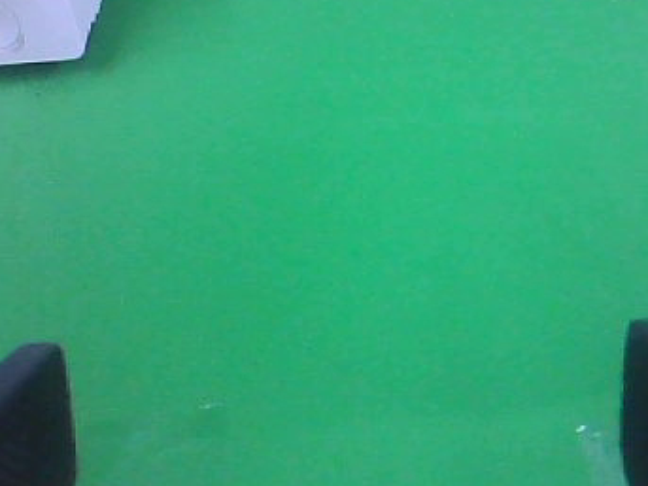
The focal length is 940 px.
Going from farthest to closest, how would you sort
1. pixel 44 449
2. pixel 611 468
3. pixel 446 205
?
1. pixel 446 205
2. pixel 611 468
3. pixel 44 449

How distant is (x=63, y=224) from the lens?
1.507 feet

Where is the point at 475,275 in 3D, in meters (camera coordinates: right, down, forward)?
(0.068, 0.014, 0.429)

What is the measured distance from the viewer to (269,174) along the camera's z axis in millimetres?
471

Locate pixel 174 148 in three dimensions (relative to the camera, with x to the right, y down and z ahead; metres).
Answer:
(-0.077, -0.049, 0.485)

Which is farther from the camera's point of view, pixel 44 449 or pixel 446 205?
pixel 446 205

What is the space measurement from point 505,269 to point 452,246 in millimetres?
26

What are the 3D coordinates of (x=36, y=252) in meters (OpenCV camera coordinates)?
(-0.135, 0.004, 0.450)

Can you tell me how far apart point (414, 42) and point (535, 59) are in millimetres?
67

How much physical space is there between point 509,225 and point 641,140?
8.9 cm

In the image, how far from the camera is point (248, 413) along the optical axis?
396 mm

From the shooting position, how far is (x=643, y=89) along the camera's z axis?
493 millimetres

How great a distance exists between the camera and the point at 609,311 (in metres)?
0.415

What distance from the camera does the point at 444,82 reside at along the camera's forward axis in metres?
0.504

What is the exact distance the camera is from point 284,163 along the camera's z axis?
47.5 centimetres

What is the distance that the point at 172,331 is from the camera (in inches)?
16.56

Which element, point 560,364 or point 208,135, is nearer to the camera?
point 560,364

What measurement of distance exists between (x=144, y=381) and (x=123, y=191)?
0.349 ft

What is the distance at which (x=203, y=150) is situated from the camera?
1.586 ft

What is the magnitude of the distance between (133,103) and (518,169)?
20.7cm

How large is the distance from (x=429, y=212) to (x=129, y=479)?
0.587 feet

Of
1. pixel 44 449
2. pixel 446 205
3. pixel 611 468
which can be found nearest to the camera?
pixel 44 449

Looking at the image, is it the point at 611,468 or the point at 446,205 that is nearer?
the point at 611,468
